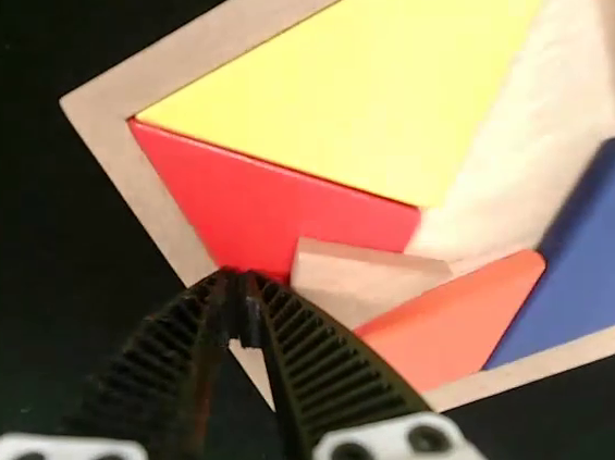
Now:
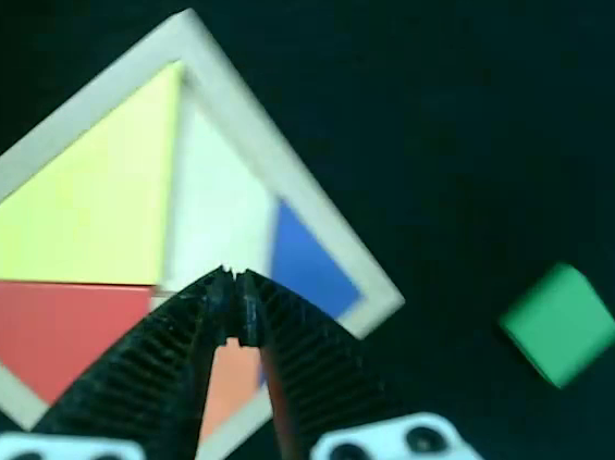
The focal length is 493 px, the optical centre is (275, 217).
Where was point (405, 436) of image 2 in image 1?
on the gripper
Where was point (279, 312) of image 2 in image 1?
on the gripper
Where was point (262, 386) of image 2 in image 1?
[491, 377]
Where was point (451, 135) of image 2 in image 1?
out of view
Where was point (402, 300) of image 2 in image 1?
out of view
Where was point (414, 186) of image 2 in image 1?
out of view
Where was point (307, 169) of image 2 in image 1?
out of view
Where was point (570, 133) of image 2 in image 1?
out of view
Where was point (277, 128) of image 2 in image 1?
out of view
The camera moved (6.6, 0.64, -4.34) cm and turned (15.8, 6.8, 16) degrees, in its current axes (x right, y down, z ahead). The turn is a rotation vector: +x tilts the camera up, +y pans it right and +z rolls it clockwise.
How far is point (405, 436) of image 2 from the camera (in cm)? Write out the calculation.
Same point in image 1: it moves with the camera, so can't triangulate
Estimated depth ≈ 7.8 cm
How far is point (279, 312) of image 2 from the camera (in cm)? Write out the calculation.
Same point in image 1: it moves with the camera, so can't triangulate
Estimated depth ≈ 11.4 cm
